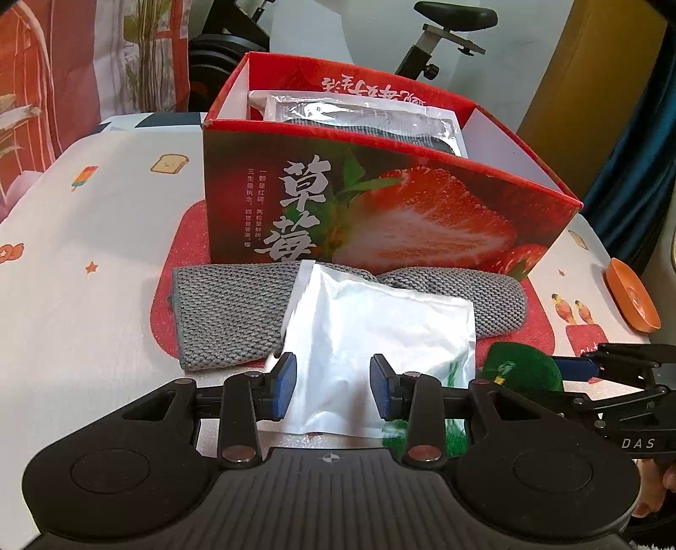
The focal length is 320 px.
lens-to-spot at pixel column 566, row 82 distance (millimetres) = 475
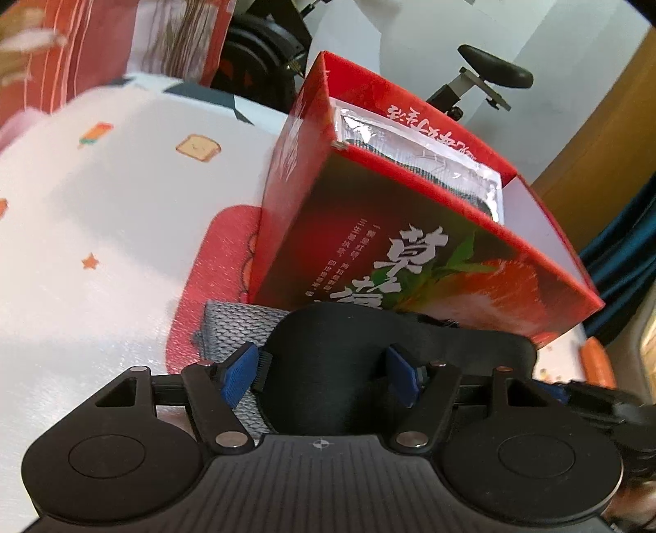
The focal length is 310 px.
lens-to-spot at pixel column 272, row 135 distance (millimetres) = 350
